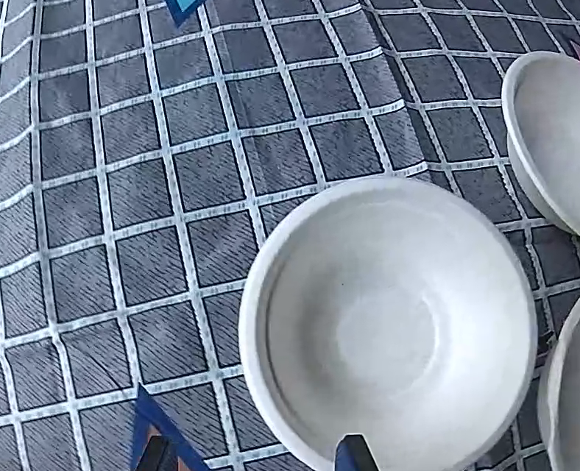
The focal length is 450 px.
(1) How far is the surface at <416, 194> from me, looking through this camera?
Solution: Looks like 0.196 m.
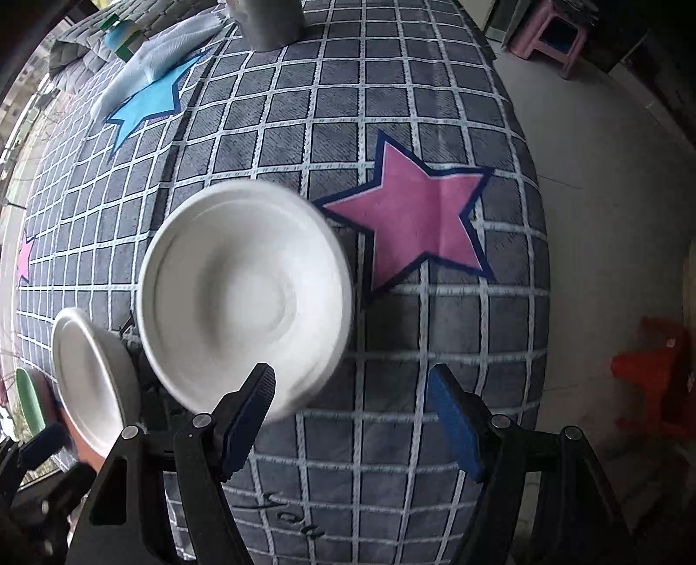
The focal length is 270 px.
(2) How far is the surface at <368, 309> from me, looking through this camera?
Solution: Looks like 0.156 m.
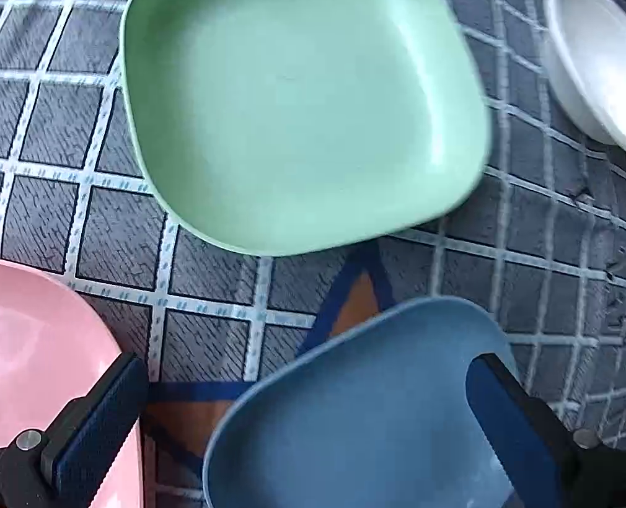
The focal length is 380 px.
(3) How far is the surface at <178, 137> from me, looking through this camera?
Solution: Looks like 0.147 m.
